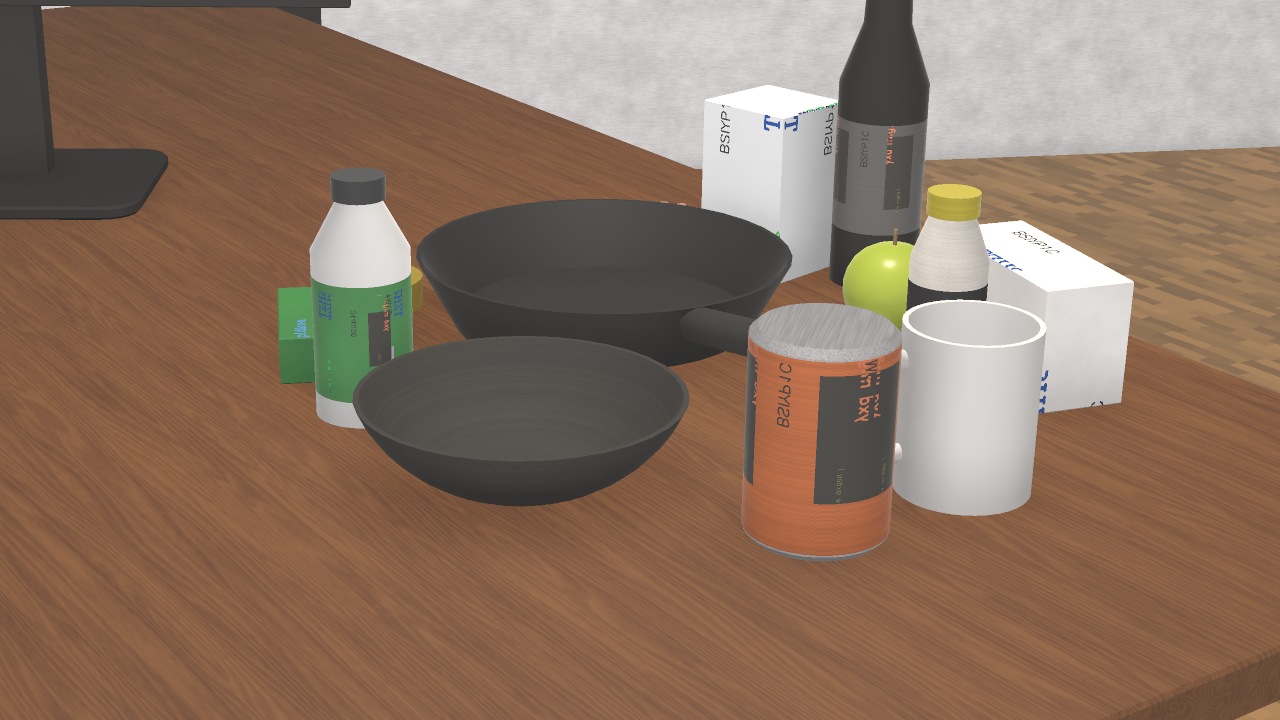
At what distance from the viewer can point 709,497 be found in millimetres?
1044

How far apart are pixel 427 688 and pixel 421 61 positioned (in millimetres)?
3313

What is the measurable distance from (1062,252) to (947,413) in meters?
0.23

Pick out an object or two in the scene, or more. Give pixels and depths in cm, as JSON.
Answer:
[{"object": "bowl", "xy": [521, 416], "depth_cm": 111.6}, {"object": "pan", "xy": [608, 275], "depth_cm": 136.9}]

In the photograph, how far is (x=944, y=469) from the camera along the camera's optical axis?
1023 millimetres

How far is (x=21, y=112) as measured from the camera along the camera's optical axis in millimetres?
1542

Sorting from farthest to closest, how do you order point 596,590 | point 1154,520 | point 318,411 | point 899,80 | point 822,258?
point 822,258
point 899,80
point 318,411
point 1154,520
point 596,590

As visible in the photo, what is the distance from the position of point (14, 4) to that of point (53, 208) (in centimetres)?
16.1

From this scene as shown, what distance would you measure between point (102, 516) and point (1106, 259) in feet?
9.69

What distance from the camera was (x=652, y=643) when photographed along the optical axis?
35.33 inches

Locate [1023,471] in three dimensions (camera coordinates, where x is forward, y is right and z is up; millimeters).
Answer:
(1033, 197, -57)

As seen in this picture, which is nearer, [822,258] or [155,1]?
[822,258]

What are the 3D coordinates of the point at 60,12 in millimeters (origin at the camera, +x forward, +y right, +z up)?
(2202, -635, 381)

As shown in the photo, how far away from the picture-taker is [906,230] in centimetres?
134.8

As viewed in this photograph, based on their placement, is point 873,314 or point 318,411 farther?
point 318,411

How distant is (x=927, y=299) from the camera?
1.13 meters

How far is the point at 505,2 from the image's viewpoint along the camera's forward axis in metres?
4.06

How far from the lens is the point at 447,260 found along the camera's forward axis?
4.318 feet
